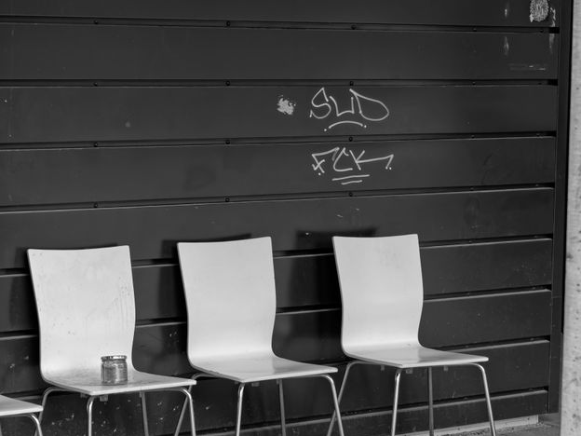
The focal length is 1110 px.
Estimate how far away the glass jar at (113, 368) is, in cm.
390.2
